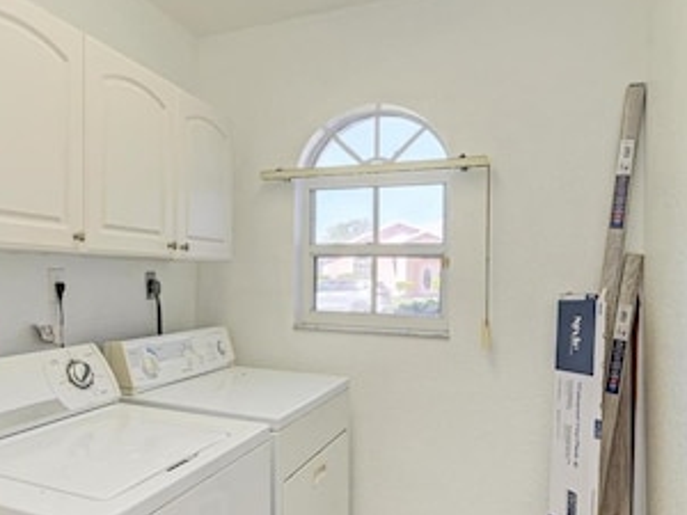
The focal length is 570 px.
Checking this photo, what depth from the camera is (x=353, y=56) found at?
2623mm

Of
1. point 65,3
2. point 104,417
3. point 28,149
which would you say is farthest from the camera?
point 65,3

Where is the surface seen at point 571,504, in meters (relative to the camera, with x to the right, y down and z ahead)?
(0.77, 0.88, 2.19)

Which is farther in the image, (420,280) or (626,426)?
(420,280)

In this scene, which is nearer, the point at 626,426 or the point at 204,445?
the point at 204,445

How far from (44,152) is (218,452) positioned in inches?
36.8

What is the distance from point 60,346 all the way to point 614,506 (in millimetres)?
1990

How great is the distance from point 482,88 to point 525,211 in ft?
1.76

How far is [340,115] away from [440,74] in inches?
17.7

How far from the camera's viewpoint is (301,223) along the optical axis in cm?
273

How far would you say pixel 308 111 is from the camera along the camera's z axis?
2672 millimetres

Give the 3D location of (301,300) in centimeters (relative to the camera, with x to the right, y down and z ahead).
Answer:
(-23, 21, 269)

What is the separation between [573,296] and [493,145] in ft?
2.19

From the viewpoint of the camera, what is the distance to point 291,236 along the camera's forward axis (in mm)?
2671

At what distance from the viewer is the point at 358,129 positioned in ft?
8.89

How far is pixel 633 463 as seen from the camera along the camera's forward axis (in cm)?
214

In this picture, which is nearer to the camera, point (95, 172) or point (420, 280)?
point (95, 172)

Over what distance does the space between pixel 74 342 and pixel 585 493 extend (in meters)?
1.88

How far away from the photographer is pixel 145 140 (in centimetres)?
192

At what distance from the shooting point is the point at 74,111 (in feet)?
5.12

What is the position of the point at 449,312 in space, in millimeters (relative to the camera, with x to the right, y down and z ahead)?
(408, 234, 2496)

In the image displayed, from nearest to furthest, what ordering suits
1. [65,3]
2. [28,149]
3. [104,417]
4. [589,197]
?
[28,149] → [104,417] → [65,3] → [589,197]

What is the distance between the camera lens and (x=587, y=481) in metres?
2.13
